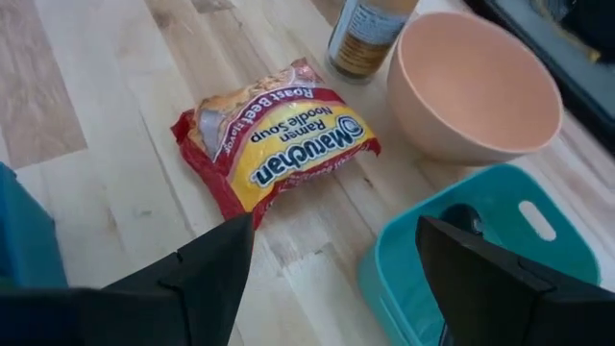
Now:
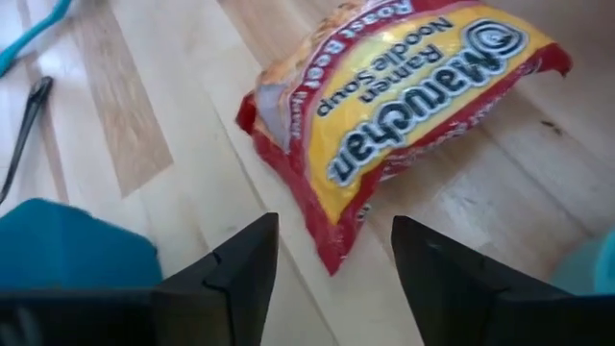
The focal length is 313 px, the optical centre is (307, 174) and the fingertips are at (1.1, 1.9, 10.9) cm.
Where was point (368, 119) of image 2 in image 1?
[283, 151]
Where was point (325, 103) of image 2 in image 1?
[256, 134]
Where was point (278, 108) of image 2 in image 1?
[218, 129]
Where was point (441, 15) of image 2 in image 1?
[327, 105]
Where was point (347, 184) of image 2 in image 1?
[265, 186]
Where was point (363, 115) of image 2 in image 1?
[280, 148]
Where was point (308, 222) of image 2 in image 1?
[224, 210]
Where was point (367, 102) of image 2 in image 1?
[283, 141]
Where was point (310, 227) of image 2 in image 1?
[225, 214]
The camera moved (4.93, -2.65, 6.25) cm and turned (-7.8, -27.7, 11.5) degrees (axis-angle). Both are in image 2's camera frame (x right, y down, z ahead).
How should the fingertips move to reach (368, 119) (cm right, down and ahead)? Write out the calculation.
In image 1: (283, 151)
Lens distortion: small
With the camera's turn undone = (283, 151) rotated by (7.8, 27.7, -11.5) degrees = (433, 93)
Disparity in x = 433 - 368 = 65 px
Pixels from centre = 433 - 307 = 126 px
Depth = (focal length * move right - pixels from centre * move ahead) / disparity = (313 * 4.93 - 126 * 6.25) / 65 = (1543.09 - 787.5) / 65 = 755.59 / 65 = 11.6 cm
Right of the camera = (x - centre x) * depth / focal length = (368 - 307) * 11.6 / 313 = 2.3 cm
Down from the camera = (y - centre y) * depth / focal length = (119 - 174) * 11.6 / 313 = -2.0 cm
Offset = (right, down, depth) - fingertips = (2.3, -2.0, 11.6) - (1.1, 1.9, 10.9) = (1.2, -3.9, 0.7) cm
Between the fingers? no
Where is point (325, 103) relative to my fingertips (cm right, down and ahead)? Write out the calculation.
In image 1: (256, 134)
Lens distortion: small
With the camera's turn undone = (256, 134) rotated by (7.8, 27.7, -11.5) degrees = (399, 83)
Disparity in x = 399 - 325 = 74 px
Pixels from centre = 399 - 307 = 92 px
Depth = (focal length * move right - pixels from centre * move ahead) / disparity = (313 * 4.93 - 92 * 6.25) / 74 = (1543.09 - 575) / 74 = 968.09 / 74 = 13.1 cm
Right of the camera = (x - centre x) * depth / focal length = (325 - 307) * 13.1 / 313 = 0.8 cm
Down from the camera = (y - centre y) * depth / focal length = (103 - 174) * 13.1 / 313 = -3.0 cm
Offset = (right, down, depth) - fingertips = (0.8, -3.0, 13.1) - (1.1, 1.9, 10.9) = (-0.3, -4.9, 2.2) cm
Between the fingers? no
